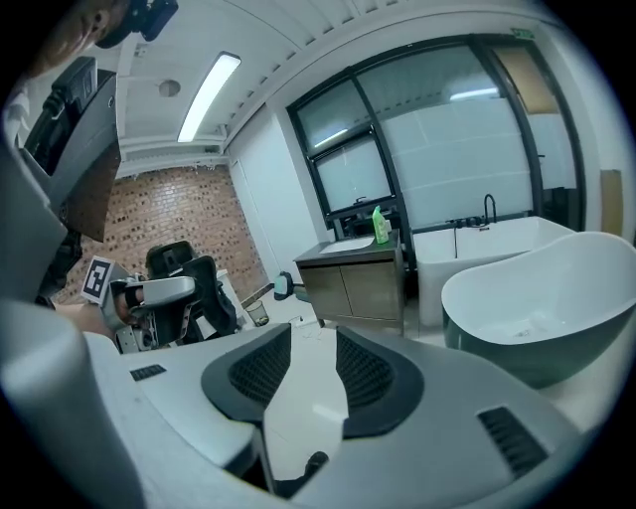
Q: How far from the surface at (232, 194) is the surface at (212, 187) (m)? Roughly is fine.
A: 0.4m
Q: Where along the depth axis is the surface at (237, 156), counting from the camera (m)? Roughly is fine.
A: 2.0m
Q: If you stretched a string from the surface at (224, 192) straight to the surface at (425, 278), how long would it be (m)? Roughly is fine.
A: 2.8m
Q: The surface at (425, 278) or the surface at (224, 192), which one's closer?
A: The surface at (425, 278)
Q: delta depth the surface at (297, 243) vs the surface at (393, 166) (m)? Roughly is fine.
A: 0.7m
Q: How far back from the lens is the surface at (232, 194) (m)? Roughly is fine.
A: 2.3m
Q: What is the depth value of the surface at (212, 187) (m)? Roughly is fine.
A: 2.0m
